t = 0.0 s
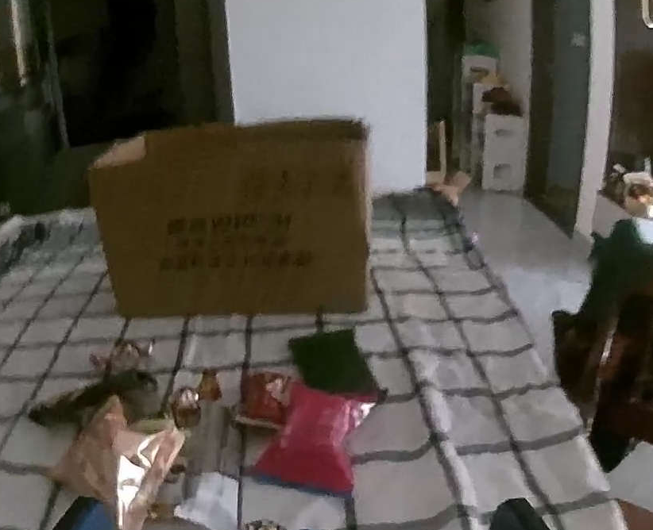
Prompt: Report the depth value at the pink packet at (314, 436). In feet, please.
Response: 0.8

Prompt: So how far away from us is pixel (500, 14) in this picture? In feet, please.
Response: 11.7

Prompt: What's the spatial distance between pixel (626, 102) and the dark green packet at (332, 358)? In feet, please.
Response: 8.1

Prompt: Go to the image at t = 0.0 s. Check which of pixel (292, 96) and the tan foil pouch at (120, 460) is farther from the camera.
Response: pixel (292, 96)

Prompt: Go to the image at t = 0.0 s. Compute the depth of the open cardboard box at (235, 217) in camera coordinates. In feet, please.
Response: 1.3

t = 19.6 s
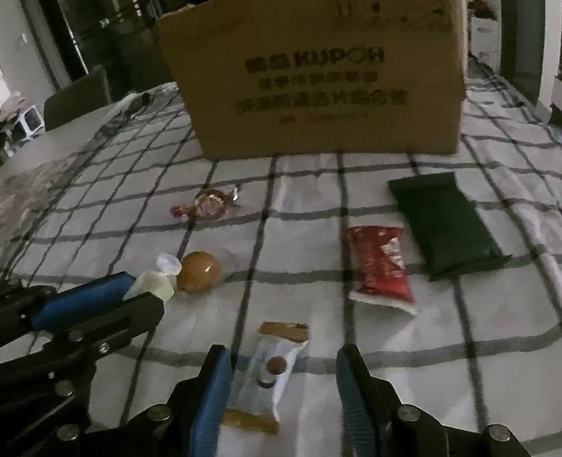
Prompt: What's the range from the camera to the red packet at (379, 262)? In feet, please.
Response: 0.5

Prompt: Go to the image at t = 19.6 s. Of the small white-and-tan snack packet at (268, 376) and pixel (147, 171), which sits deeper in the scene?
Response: pixel (147, 171)

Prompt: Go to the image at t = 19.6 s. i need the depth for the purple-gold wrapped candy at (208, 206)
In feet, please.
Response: 0.7

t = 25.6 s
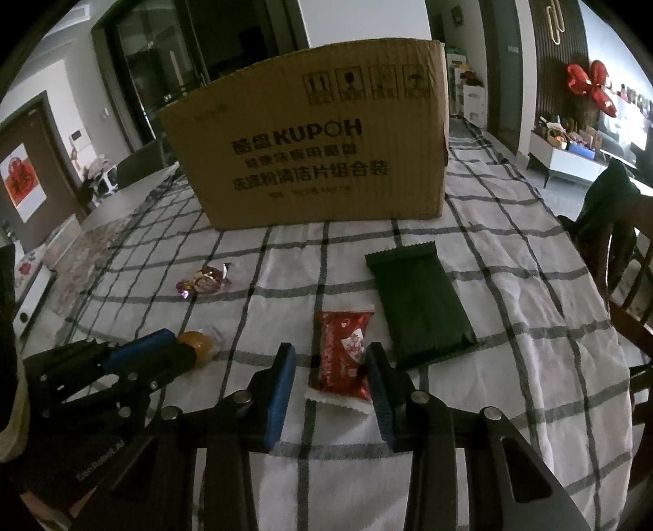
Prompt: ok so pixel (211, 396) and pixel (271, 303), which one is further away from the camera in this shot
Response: pixel (271, 303)

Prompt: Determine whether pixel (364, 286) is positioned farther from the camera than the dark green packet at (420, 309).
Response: yes

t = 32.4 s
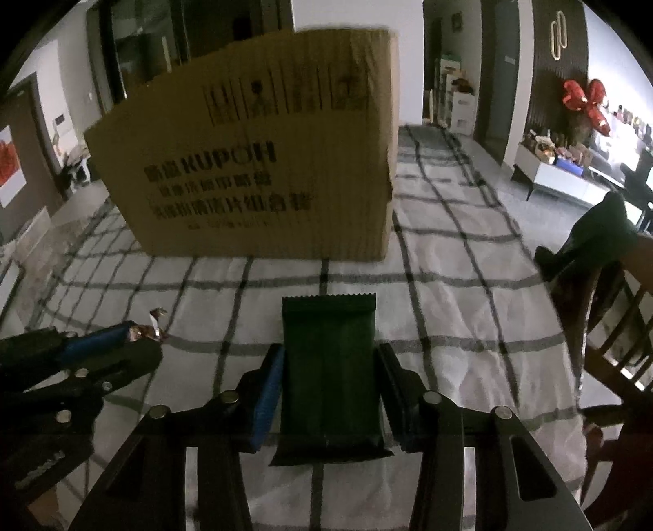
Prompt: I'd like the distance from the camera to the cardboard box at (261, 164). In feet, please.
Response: 0.4

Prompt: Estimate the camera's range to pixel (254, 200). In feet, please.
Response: 0.5

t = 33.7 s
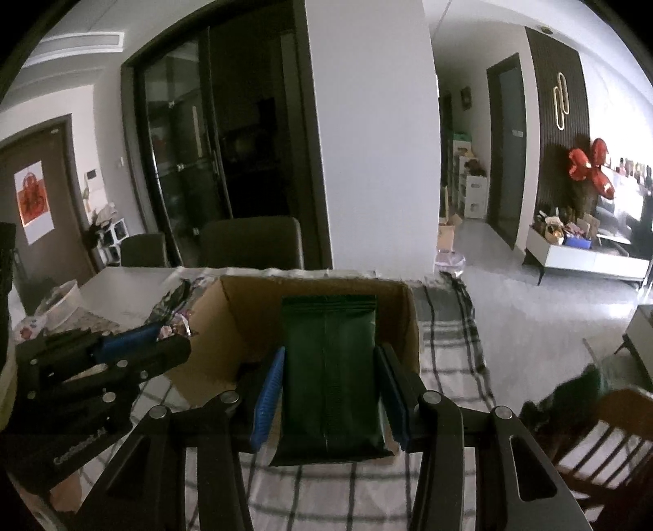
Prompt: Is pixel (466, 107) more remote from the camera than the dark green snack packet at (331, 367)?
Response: yes

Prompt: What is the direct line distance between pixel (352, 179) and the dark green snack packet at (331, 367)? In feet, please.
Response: 4.0

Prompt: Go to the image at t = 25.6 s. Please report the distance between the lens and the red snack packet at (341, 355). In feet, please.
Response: 0.4

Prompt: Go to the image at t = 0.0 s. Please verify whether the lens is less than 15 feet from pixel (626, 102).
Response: yes

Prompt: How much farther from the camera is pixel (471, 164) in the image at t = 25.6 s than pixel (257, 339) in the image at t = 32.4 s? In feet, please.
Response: 0.4

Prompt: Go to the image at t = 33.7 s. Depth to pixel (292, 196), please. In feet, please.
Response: 4.8

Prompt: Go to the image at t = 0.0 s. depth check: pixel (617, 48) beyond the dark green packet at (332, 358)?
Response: yes

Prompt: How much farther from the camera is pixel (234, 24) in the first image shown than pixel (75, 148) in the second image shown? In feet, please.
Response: 2.8

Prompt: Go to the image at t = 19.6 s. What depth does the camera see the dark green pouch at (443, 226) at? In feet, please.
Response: 0.6

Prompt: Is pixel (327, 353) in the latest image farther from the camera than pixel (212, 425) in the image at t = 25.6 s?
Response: yes

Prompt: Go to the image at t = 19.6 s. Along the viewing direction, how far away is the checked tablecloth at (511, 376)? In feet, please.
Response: 0.3

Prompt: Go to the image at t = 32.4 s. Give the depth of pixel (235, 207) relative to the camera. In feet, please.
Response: 0.5

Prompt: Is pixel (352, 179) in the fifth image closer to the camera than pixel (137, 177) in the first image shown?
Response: no

